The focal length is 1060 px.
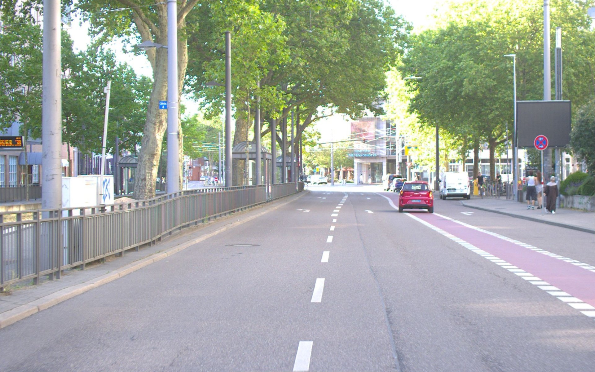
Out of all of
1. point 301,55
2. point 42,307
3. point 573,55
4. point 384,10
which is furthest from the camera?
point 573,55

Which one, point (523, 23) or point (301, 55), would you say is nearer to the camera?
point (301, 55)

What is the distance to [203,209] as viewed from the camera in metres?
28.5

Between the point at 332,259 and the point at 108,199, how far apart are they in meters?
4.31

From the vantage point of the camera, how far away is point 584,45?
7637 centimetres

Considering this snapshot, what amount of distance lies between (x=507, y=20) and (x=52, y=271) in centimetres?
6761

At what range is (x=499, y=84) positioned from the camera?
253ft

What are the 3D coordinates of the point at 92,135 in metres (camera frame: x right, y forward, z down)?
(-13.65, 71.45, -3.15)

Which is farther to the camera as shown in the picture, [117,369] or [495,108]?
[495,108]

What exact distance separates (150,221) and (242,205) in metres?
17.5

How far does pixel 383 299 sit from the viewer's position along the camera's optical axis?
12917mm

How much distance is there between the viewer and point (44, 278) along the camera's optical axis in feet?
45.0

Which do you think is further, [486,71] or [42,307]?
[486,71]

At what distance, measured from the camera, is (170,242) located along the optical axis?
22.5m

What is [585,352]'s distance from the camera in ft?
30.4

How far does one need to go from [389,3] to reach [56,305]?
49.5m

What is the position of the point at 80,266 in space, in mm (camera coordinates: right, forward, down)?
(-3201, 15812, 1242)

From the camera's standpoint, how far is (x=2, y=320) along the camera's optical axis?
10.4m

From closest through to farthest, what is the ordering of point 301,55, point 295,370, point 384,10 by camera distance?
1. point 295,370
2. point 301,55
3. point 384,10

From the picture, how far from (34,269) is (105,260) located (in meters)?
4.35

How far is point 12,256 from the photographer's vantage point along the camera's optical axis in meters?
12.5

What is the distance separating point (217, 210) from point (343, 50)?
2712 cm

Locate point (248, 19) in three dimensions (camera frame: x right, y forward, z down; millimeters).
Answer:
(-2256, 50858, -7744)
